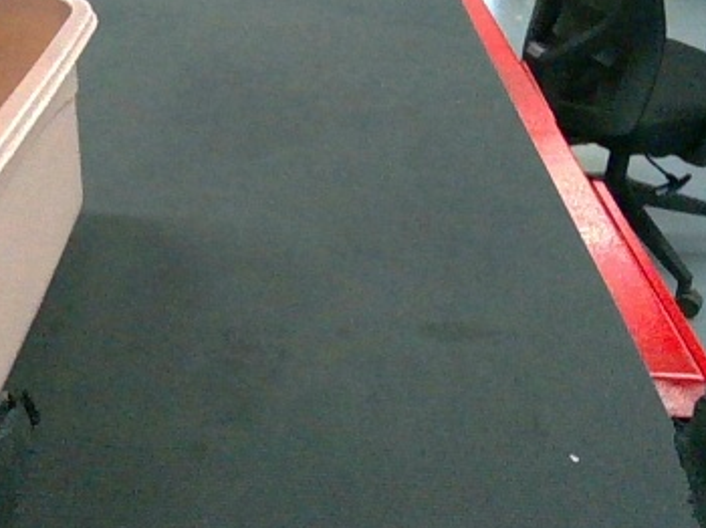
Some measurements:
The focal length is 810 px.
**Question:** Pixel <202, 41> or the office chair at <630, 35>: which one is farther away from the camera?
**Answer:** The office chair at <630, 35>, it's more distant.

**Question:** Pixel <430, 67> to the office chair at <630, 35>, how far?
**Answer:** Estimated: 35.6 inches.

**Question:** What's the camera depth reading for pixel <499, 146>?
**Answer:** Depth: 27.2 inches.

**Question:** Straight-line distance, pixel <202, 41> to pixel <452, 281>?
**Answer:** About 20.0 inches.

